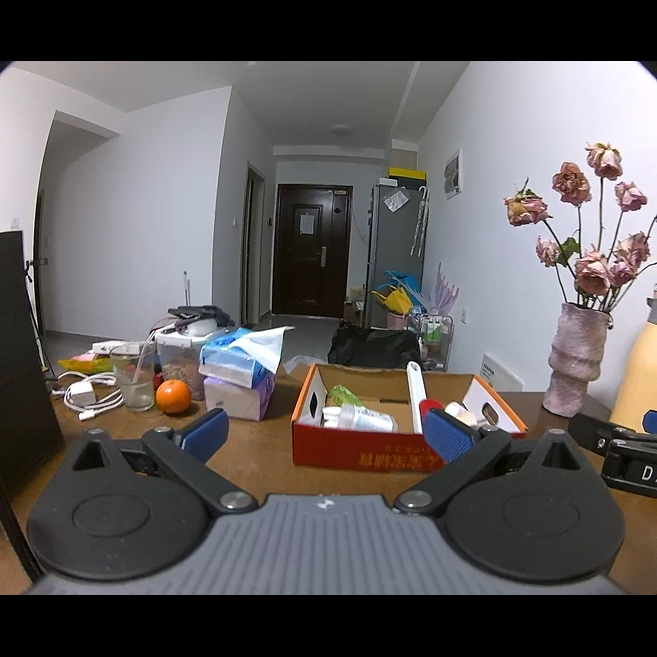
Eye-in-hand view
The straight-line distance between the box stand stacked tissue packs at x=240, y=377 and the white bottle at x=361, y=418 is 20 cm.
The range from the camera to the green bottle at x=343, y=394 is 55 cm.
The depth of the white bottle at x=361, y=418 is 41 cm.
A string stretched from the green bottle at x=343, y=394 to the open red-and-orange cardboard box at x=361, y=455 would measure 19 cm.
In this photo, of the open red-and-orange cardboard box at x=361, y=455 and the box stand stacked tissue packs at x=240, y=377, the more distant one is the box stand stacked tissue packs.
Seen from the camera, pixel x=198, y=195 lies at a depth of 241 cm.
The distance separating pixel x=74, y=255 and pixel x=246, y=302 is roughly 229 cm.
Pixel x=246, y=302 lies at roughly 380 cm from the camera.
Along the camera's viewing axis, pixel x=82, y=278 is 258 cm out.
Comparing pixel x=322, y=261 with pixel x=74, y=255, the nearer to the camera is pixel x=74, y=255.
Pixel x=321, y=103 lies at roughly 263 cm from the camera.
